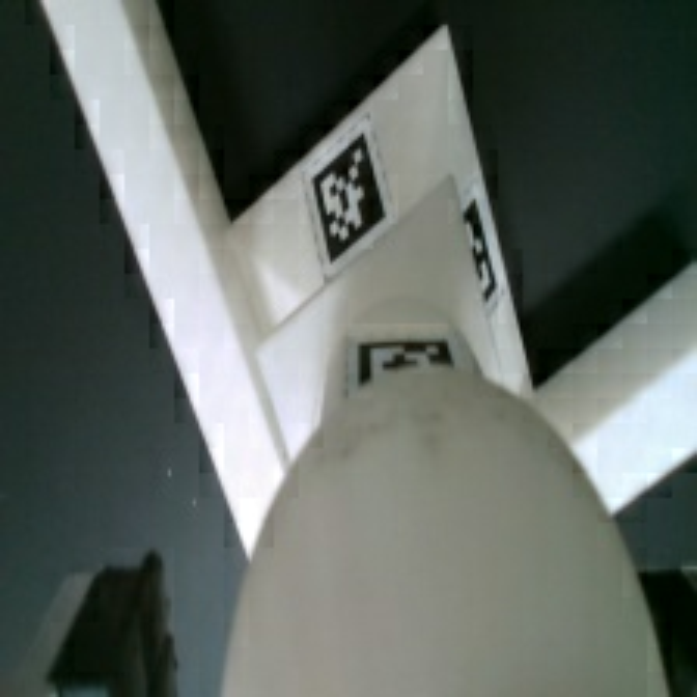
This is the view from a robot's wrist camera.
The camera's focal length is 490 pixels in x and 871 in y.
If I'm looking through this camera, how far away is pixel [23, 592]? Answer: ~21.1 cm.
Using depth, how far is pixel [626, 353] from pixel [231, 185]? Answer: ~14.9 cm.
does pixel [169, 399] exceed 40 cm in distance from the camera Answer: No.
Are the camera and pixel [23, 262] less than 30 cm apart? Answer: Yes.
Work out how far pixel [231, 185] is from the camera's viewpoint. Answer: ~18.2 cm.
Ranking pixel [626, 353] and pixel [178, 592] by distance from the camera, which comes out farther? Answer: Pixel [178, 592].
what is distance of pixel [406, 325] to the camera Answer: ~12.5 cm.
